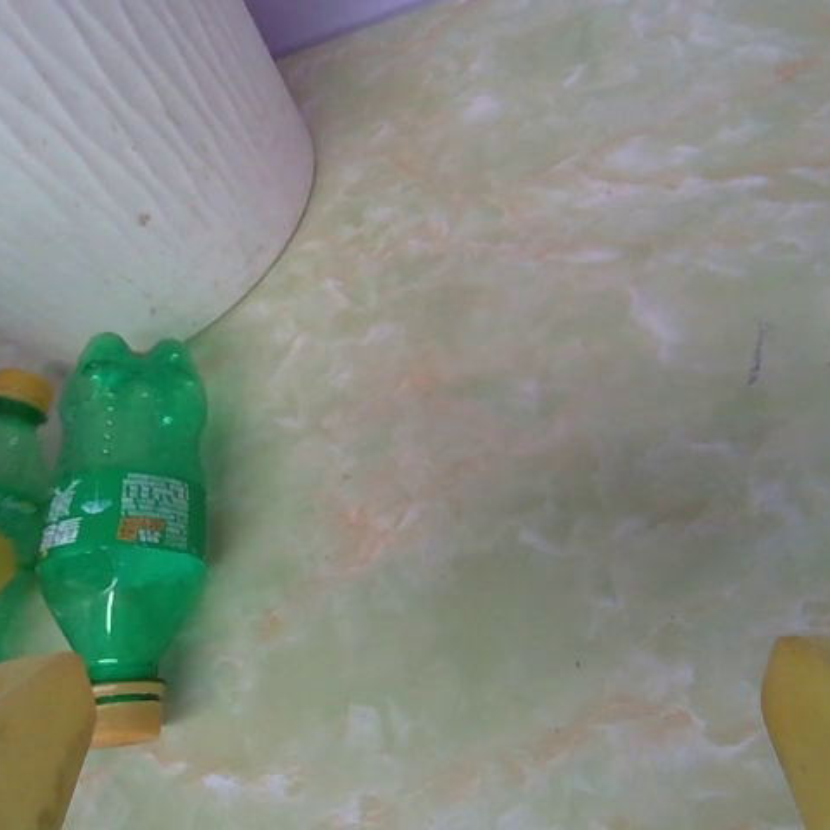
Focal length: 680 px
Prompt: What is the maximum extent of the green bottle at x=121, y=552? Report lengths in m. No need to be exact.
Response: 0.16 m

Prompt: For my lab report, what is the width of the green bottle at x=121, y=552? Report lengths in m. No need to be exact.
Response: 0.06 m

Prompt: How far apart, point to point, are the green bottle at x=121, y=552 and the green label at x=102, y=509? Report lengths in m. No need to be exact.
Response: 0.02 m

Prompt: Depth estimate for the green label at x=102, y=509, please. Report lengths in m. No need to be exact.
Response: 0.25 m

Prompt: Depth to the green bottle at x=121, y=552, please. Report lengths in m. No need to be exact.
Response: 0.25 m

